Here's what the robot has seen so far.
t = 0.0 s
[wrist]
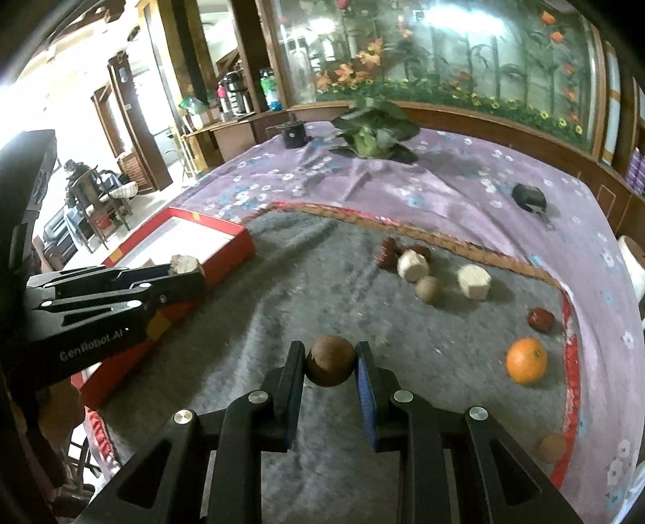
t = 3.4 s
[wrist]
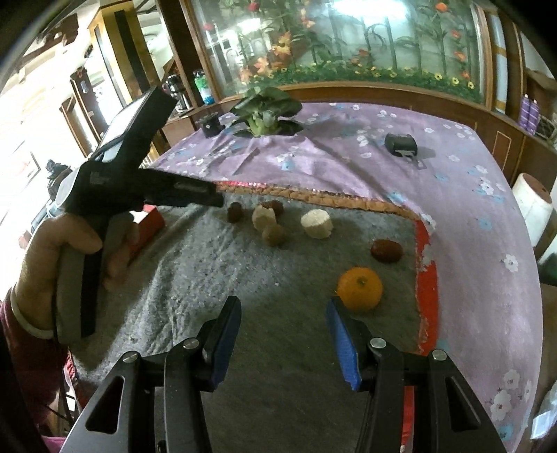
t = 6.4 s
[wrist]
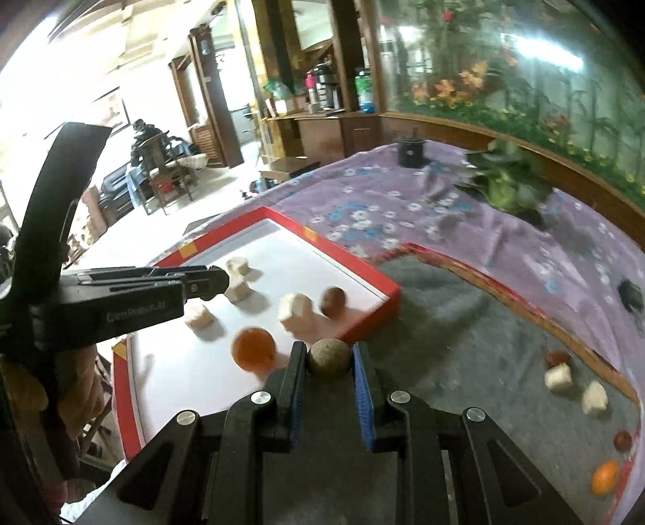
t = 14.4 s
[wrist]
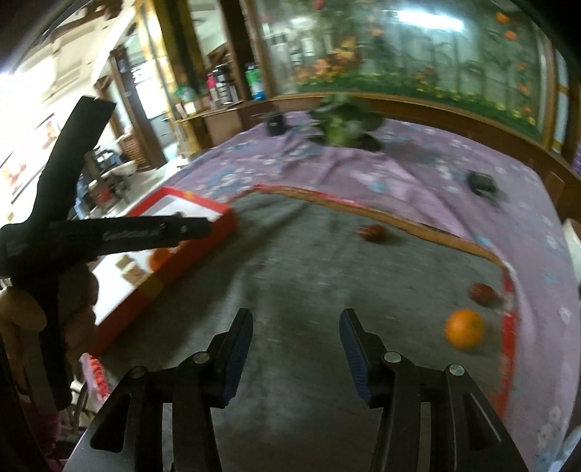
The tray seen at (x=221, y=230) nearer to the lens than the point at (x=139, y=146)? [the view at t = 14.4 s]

Yes.

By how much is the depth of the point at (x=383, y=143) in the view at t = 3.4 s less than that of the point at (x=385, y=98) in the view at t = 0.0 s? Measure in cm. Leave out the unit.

67.6

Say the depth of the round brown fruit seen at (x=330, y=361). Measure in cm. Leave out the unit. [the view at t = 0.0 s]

10.6

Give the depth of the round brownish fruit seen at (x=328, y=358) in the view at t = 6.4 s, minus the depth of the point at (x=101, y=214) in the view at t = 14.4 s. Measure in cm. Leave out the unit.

-222.3

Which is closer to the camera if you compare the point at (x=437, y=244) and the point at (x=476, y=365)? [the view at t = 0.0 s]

point at (x=476, y=365)

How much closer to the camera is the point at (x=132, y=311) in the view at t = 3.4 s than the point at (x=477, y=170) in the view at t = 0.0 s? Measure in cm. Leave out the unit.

15.1

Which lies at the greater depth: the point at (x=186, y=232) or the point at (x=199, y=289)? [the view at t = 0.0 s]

point at (x=186, y=232)

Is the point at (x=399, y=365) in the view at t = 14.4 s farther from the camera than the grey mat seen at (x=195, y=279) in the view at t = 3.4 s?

No.

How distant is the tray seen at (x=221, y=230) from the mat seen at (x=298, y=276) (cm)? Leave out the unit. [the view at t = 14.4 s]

11.5

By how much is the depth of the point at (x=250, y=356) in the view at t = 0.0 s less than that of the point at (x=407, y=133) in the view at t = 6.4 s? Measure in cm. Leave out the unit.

97.2

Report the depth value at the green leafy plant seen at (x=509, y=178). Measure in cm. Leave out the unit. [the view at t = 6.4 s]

26.9

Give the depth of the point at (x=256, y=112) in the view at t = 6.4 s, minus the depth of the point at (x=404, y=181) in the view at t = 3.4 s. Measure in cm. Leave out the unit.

147.0

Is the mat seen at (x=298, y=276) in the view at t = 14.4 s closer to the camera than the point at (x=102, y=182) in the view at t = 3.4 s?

No.

